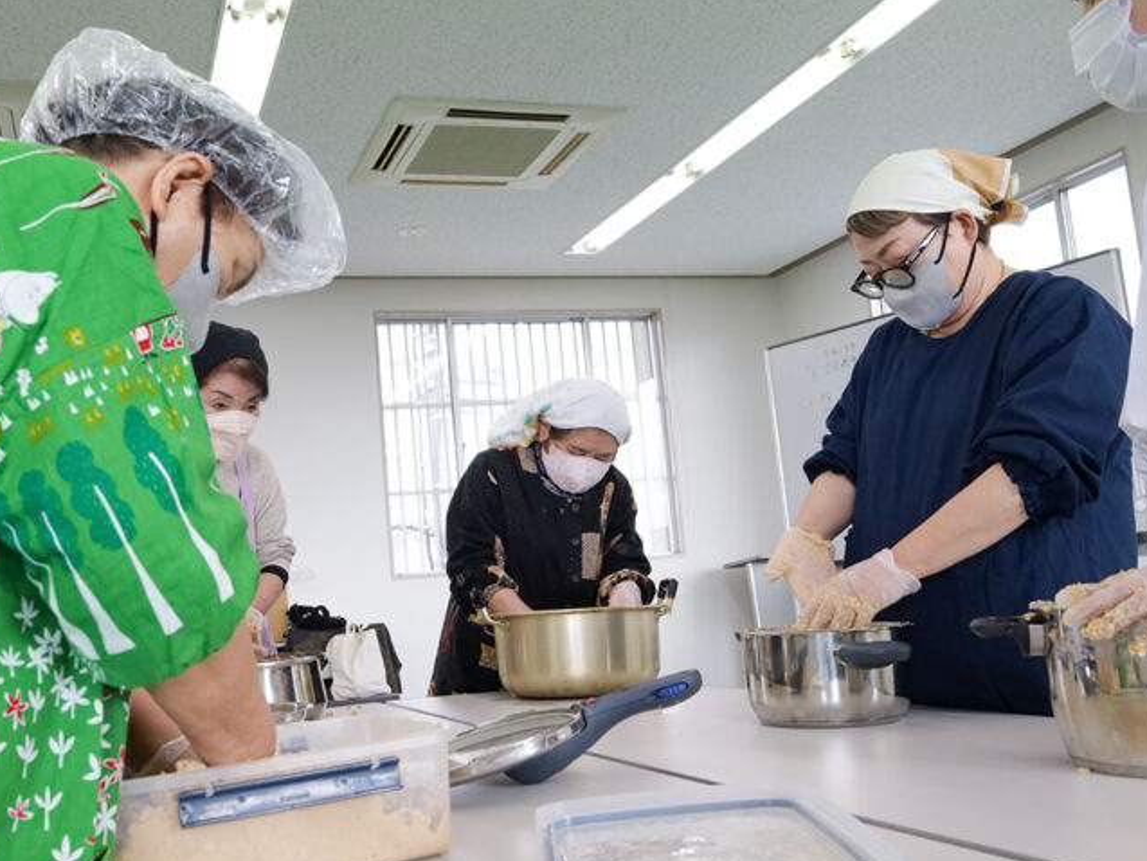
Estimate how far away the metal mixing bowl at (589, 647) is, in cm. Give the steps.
Opposite edges: (478, 620), (677, 589)
Actual span: about 35.8 cm
Span in the image = sqrt((677 - 478)^2 + (620 - 589)^2) = 201 px
Focal length: about 1050 px
Distance = focal length * actual span / span in the image = 1050 * 35.8 / 201 = 187.0 cm
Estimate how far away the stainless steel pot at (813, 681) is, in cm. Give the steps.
Opposite edges: (742, 661), (910, 654)
Actual span: about 22.0 cm
Span in the image = sqrt((910 - 742)^2 + (661 - 654)^2) = 168 px
Distance = focal length * actual span / span in the image = 1050 * 22.0 / 168 = 137.5 cm
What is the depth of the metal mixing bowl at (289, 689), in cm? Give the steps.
Opposite edges: (262, 688), (326, 688)
Actual span: about 10.2 cm
Span in the image = 326 - 262 = 64 px
Distance = focal length * actual span / span in the image = 1050 * 10.2 / 64 = 167.3 cm
